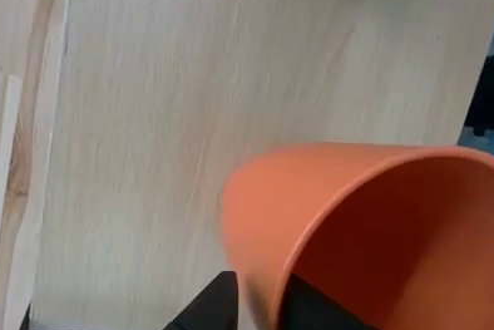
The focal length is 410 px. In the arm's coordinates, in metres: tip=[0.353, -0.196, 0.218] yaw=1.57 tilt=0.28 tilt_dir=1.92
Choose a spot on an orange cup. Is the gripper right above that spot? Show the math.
Orange cup: at (403, 225)
Where the gripper would land: (200, 218)
Gap right in the picture ≈ 0.061 m
Gap up in the picture ≈ 0.008 m
Picture right, in the arm's axes = (cos(yaw), sin(yaw)) = (cos(1.57), sin(1.57)) = (0.001, 1.000)
Picture up, in the arm's axes = (-sin(yaw), cos(yaw)) = (-1.000, 0.001)
Move = gap right · picture right + gap up · picture up = 0.061 · (0.001, 1.000) + 0.008 · (-1.000, 0.001) = (-0.008, 0.061) m
Goal = tip + move = (0.353, -0.196) + (-0.008, 0.061) = (0.345, -0.135) m
Length of the move = √((-0.008)² + 0.061²) = 0.062 m
Lined up (within 0.02 m)? 0.062 ≥ 0.02, so no
